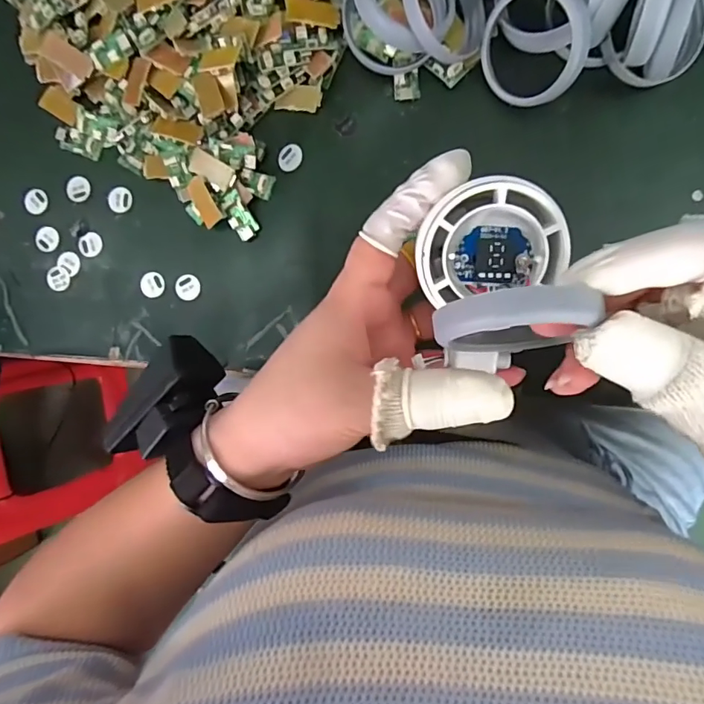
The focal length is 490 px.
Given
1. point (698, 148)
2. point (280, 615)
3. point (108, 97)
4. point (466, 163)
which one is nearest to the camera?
point (280, 615)

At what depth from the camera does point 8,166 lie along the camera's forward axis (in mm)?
348

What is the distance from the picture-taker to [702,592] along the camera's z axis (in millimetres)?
183

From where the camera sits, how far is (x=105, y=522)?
269 millimetres

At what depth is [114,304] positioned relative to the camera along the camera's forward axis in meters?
0.334

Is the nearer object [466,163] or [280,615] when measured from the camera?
[280,615]

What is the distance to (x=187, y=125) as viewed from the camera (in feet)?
1.040

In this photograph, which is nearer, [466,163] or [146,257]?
[466,163]

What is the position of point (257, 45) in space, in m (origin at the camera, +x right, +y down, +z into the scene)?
(-0.057, -0.187, 0.297)

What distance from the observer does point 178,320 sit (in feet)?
1.071

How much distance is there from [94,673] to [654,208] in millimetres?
386

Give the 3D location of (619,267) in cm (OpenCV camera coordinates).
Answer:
(8.4, -2.7, 15.3)

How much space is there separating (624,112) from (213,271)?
26.9 cm

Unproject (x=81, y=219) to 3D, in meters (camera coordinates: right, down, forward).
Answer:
(-0.190, -0.093, 0.342)

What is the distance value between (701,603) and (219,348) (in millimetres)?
275

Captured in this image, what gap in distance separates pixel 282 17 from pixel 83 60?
0.137m

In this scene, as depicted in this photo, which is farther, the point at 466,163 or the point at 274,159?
the point at 274,159

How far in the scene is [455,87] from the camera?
0.977ft

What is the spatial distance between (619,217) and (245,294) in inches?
9.24

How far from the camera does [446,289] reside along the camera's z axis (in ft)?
0.627

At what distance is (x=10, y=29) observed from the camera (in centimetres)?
34.5

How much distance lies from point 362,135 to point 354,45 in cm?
5.0

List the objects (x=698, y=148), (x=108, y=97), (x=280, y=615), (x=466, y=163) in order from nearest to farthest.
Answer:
(x=280, y=615), (x=466, y=163), (x=698, y=148), (x=108, y=97)
